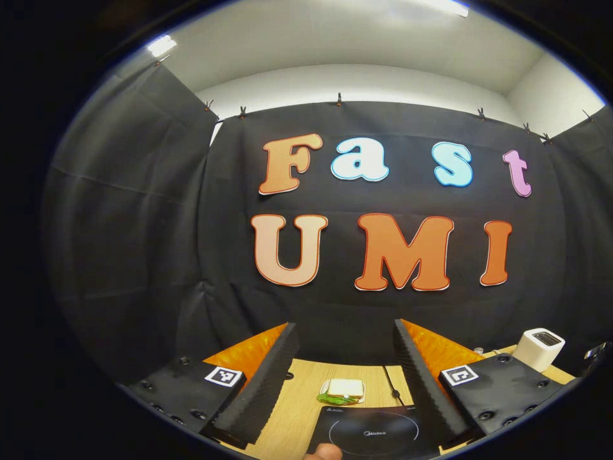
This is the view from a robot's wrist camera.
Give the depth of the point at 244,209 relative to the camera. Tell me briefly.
Seen from the camera, the point at 244,209 lies at a depth of 34.8 in.

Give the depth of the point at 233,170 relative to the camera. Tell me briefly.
Seen from the camera, the point at 233,170 lies at a depth of 38.1 in.

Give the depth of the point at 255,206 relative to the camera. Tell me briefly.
Seen from the camera, the point at 255,206 lies at a depth of 34.1 in.

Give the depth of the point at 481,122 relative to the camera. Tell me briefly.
Seen from the camera, the point at 481,122 lies at a depth of 25.2 in.

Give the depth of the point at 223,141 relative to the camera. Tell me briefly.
Seen from the camera, the point at 223,141 lies at a depth of 40.8 in.

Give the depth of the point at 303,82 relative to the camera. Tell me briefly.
Seen from the camera, the point at 303,82 lies at a depth of 42.0 in.

